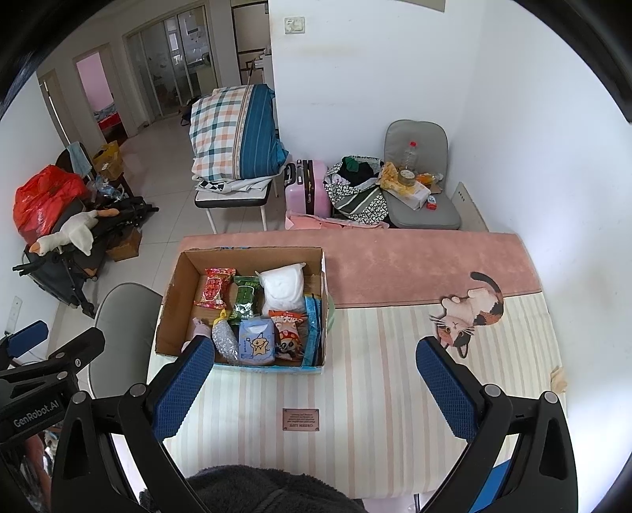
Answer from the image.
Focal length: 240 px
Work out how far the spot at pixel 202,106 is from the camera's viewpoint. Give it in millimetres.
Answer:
1077 mm
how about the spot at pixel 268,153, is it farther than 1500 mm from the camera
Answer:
No
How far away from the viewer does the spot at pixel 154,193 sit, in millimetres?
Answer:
2003 mm
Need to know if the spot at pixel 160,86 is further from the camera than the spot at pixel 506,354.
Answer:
Yes
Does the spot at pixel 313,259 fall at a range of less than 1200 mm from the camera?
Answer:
Yes
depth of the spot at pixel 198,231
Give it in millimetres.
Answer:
1695 mm
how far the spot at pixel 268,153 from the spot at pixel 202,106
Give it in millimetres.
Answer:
538 mm
